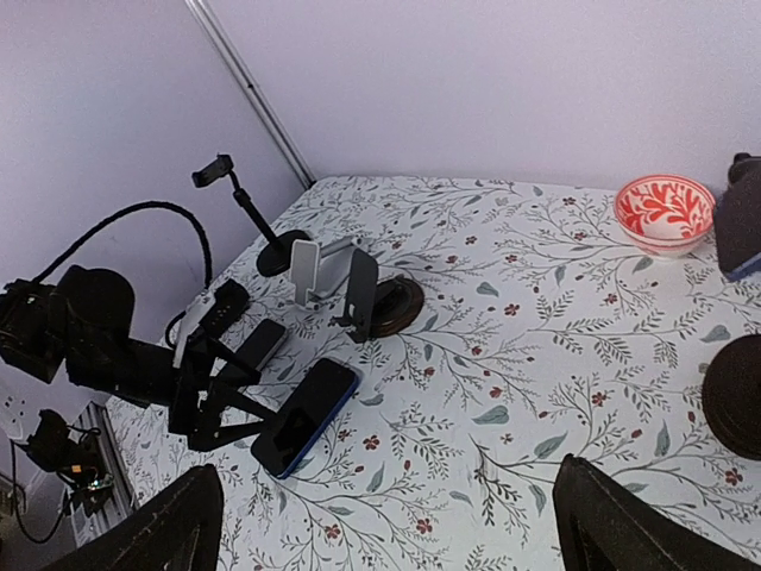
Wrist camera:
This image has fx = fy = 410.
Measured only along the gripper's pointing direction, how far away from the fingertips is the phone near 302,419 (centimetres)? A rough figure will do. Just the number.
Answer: 26
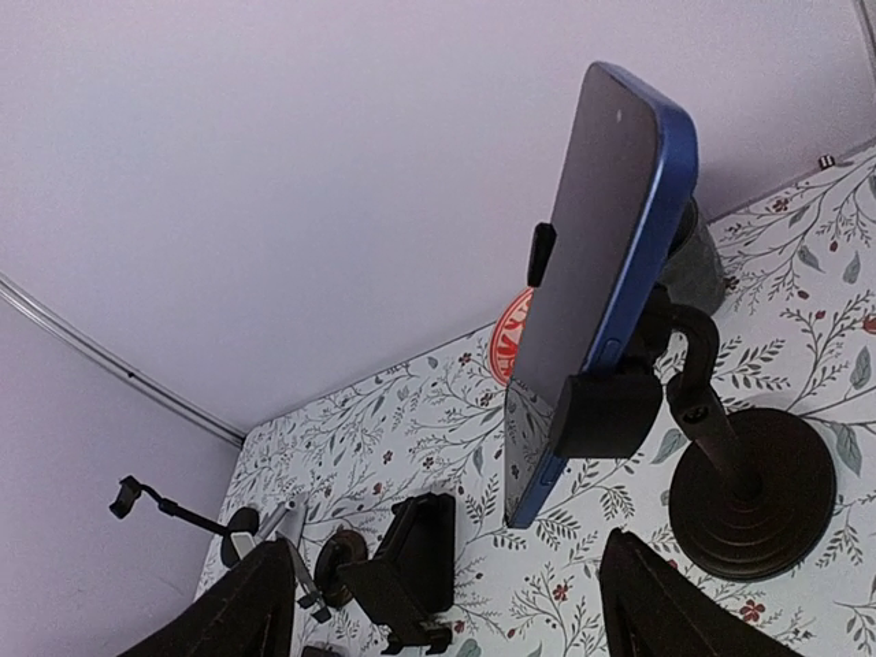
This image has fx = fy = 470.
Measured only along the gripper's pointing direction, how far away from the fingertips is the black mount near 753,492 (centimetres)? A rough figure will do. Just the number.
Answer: 9
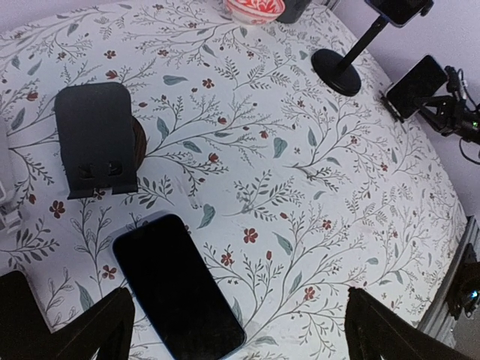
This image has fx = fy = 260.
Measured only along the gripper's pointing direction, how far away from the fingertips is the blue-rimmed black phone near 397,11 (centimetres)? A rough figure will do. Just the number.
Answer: 26
